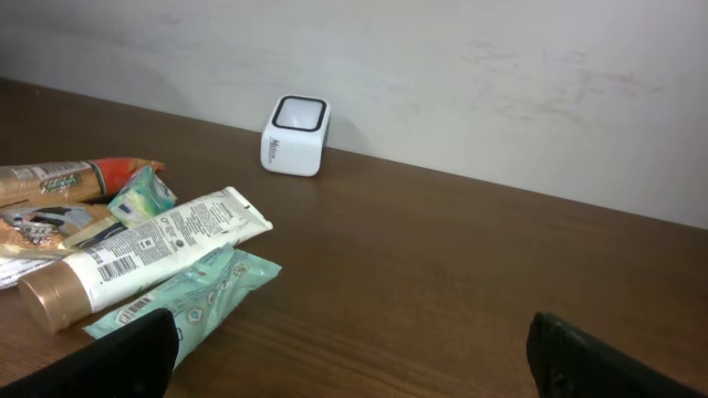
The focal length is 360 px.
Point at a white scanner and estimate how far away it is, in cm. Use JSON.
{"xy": [294, 135], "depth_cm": 52.2}
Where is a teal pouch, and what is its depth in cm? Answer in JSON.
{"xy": [181, 293], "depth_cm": 28.0}
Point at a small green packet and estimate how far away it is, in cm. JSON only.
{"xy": [141, 190], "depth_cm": 37.1}
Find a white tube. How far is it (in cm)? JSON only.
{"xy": [144, 254], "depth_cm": 30.6}
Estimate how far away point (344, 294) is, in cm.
34.2
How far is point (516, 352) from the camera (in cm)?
30.5
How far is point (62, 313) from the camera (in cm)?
25.6
